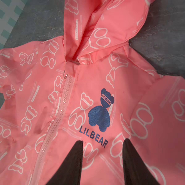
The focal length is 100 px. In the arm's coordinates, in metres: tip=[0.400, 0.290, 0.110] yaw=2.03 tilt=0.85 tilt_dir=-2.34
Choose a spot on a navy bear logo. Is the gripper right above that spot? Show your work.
Navy bear logo: pixel (99, 112)
Spot straight below the gripper: (119, 140)
Gap right in the image ≈ -0.036 m
Gap up in the image ≈ 0.044 m
Image right, in the arm's axes = (cos(yaw), sin(yaw)) = (cos(2.03), sin(2.03)) = (-0.443, 0.896)
Image up, in the arm's axes = (-sin(yaw), cos(yaw)) = (-0.896, -0.443)
Move = gap right × image right + gap up × image up = -0.036 × (-0.443, 0.896) + 0.044 × (-0.896, -0.443) = (-0.023, -0.052) m
New position = tip + move = (0.400, 0.290) + (-0.023, -0.052) = (0.377, 0.238) m
Distance to move = √((-0.023)² + (-0.052)²) = 0.057 m
Lined up (within 0.02 m)? 0.057 ≥ 0.02, so no
